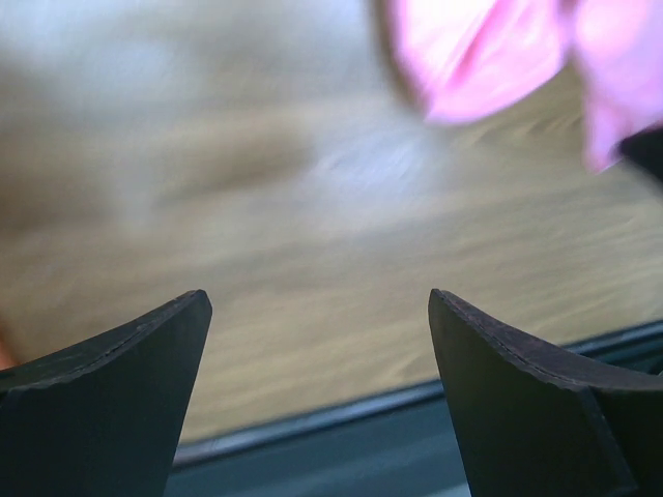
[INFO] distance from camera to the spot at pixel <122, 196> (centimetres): 20.9
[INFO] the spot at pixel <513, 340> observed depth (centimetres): 9.5
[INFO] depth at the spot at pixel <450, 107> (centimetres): 22.5
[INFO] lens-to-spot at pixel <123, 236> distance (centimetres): 21.8
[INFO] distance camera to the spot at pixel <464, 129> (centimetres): 24.0
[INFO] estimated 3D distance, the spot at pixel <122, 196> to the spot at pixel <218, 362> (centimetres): 12.2
